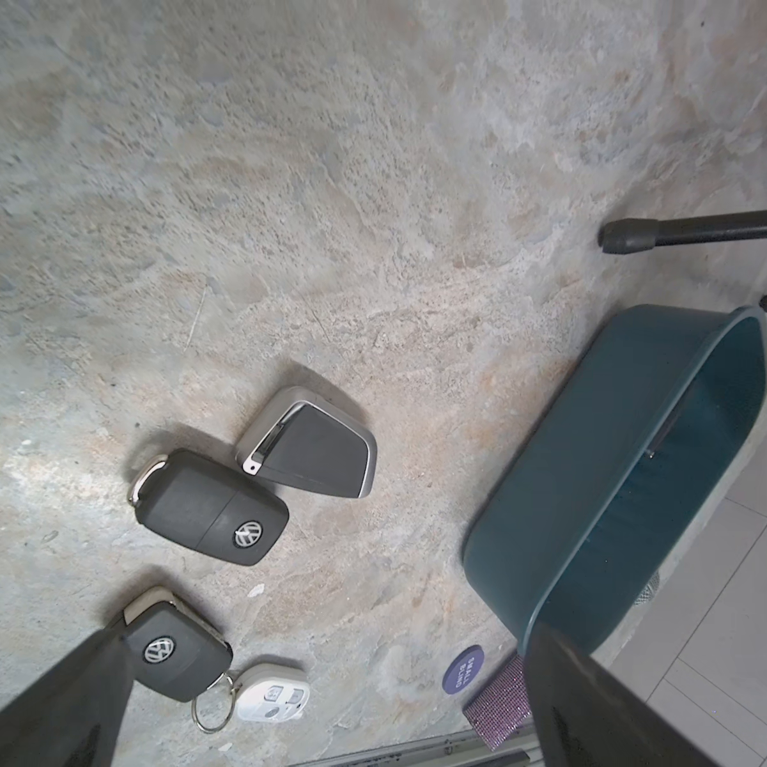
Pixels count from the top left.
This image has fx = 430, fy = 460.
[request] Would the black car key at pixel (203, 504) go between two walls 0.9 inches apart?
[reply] nope
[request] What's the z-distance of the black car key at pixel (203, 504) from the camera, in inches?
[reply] 6.6
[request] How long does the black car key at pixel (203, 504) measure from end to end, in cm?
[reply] 6.4
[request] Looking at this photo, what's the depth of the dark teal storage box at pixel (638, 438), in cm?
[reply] 23.5
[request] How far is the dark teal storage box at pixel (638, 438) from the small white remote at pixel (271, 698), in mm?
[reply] 244
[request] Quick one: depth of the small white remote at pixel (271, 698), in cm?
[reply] 24.1
